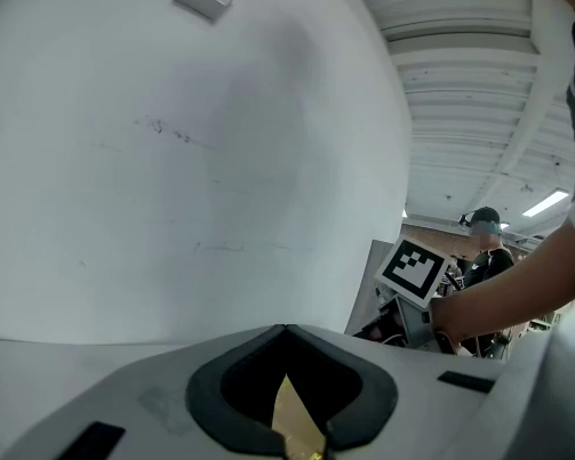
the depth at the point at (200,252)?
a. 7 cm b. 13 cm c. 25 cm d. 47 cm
c. 25 cm
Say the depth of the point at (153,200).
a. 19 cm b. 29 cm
a. 19 cm
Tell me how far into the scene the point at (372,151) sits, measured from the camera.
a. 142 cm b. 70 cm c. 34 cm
b. 70 cm
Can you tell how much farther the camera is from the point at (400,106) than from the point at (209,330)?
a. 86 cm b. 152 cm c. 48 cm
a. 86 cm
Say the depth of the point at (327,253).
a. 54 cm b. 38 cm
a. 54 cm
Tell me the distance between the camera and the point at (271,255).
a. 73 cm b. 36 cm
b. 36 cm
